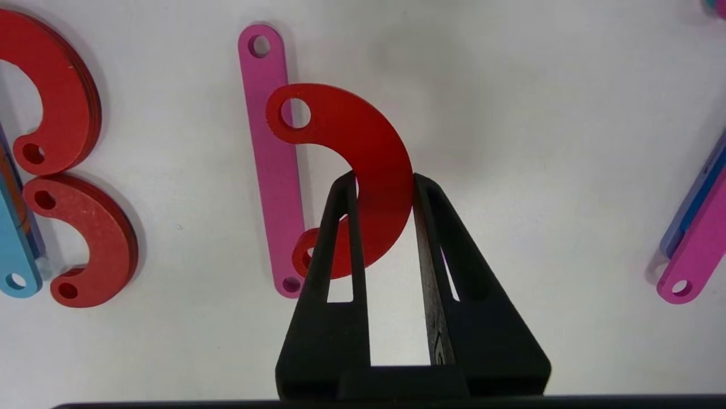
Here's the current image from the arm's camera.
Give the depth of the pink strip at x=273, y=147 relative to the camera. 6.6in
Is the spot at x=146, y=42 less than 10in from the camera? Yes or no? Yes
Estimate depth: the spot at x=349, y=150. 4.7in
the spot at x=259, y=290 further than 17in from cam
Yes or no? No
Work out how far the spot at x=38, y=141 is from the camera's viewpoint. 6.4in
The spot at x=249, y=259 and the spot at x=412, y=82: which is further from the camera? The spot at x=249, y=259
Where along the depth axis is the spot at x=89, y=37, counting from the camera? 6.2in
